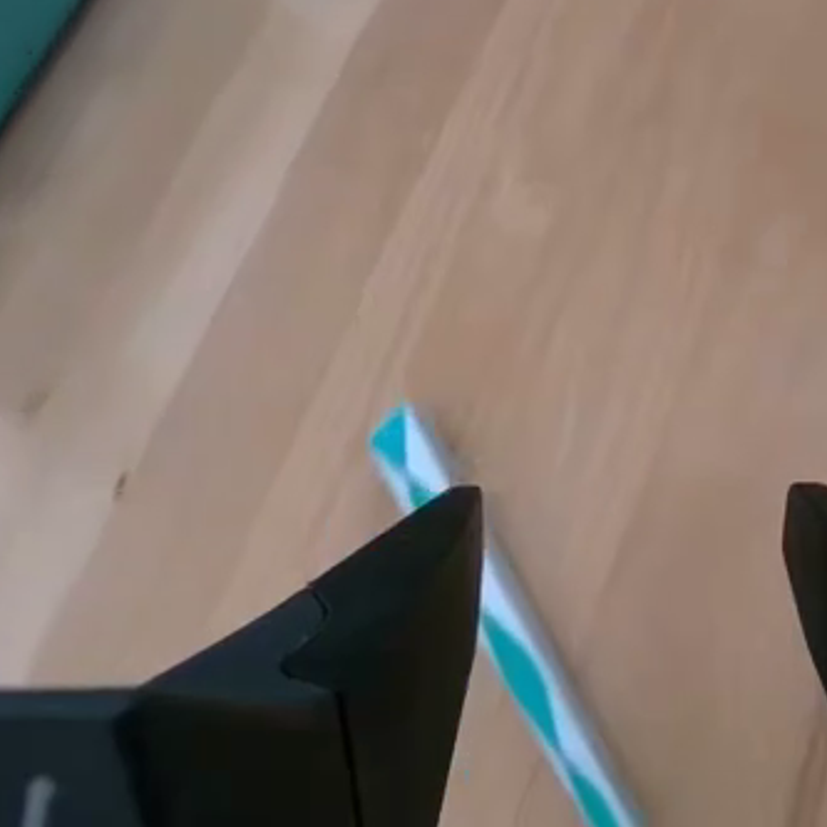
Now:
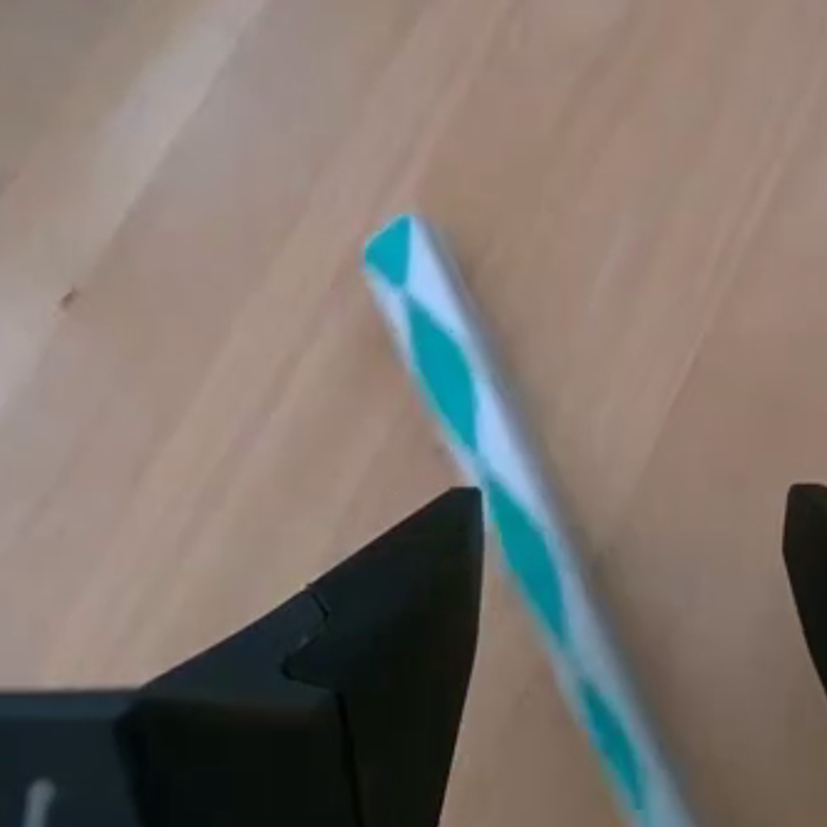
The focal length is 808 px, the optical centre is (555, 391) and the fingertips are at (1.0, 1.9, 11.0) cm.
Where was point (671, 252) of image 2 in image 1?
[610, 420]
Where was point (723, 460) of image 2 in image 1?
[665, 585]
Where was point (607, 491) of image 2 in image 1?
[577, 616]
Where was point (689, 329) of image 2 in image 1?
[629, 482]
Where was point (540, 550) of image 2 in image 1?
[530, 668]
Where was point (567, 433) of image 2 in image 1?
[541, 571]
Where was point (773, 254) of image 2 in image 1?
[687, 417]
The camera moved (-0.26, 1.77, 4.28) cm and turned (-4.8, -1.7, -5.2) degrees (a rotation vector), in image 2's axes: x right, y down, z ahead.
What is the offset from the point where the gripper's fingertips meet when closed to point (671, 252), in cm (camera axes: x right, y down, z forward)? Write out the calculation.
In image 1: (610, 420)
Lens distortion: small
Without the rotation = (610, 420) rotated by (4.8, 1.7, 5.2) degrees = (634, 358)
Parallax in y = 358 - 252 = 106 px
Pixels from centre = 358 - 391 = -33 px
Depth = (focal length * move down - pixels from centre * move ahead) / parallax = (808 * 1.77 - (-33) * 4.28) / 106 = (1430.16 - (-141.24)) / 106 = 1571.4 / 106 = 14.8 cm
Right of the camera = (x - centre x) * depth / focal length = (671 - 555) * 14.8 / 808 = 2.1 cm
Down from the camera = (y - centre y) * depth / focal length = (252 - 391) * 14.8 / 808 = -2.5 cm
From the fingertips = (right, down, depth) - fingertips = (2.1, -2.5, 14.8) - (1.0, 1.9, 11.0) = (1.1, -4.4, 3.8) cm
Between the fingers? no
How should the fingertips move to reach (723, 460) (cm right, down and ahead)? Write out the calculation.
In image 1: (665, 585)
Lens distortion: small
Without the rotation = (665, 585) rotated by (4.8, 1.7, 5.2) degrees = (673, 525)
Parallax in y = 525 - 460 = 65 px
Pixels from centre = 525 - 391 = 134 px
Depth = (focal length * move down - pixels from centre * move ahead) / parallax = (808 * 1.77 - 134 * 4.28) / 65 = (1430.16 - 573.52) / 65 = 856.64 / 65 = 13.2 cm
Right of the camera = (x - centre x) * depth / focal length = (723 - 555) * 13.2 / 808 = 2.7 cm
Down from the camera = (y - centre y) * depth / focal length = (460 - 391) * 13.2 / 808 = 1.1 cm
From the fingertips = (right, down, depth) - fingertips = (2.7, 1.1, 13.2) - (1.0, 1.9, 11.0) = (1.7, -0.8, 2.2) cm
Between the fingers? no
